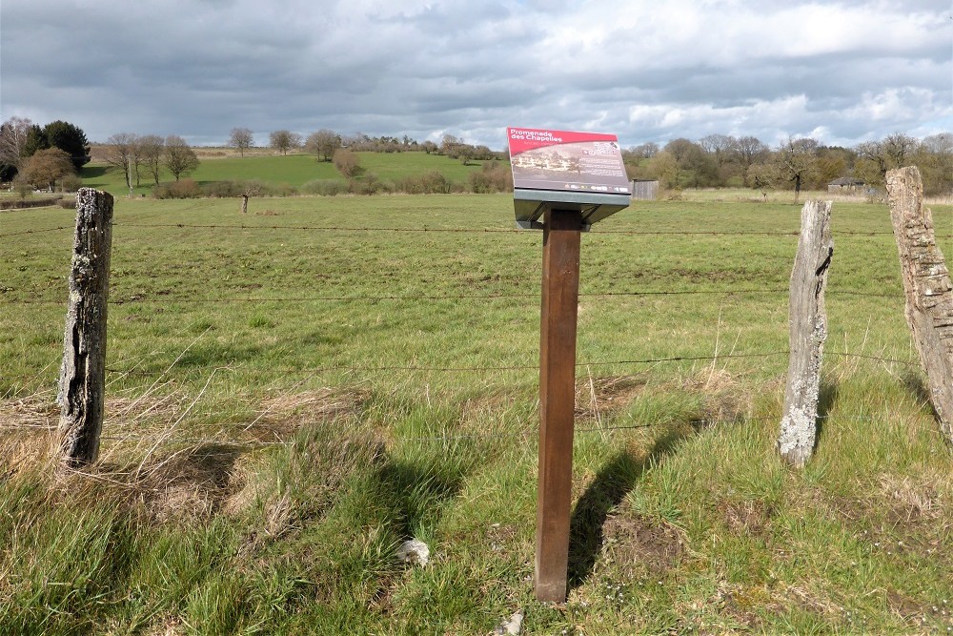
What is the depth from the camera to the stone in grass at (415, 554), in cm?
321.7
